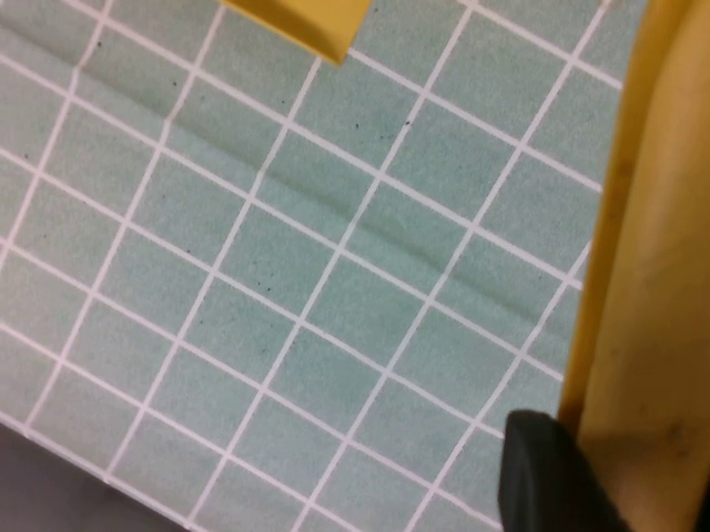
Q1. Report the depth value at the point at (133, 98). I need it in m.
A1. 0.307 m

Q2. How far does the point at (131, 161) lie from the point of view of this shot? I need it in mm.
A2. 313 mm

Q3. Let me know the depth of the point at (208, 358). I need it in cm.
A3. 32.6 cm

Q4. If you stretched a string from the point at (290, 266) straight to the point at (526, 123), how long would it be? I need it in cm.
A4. 12.2 cm

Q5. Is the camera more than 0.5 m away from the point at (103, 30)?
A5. no

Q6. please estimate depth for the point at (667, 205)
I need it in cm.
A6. 8.6 cm

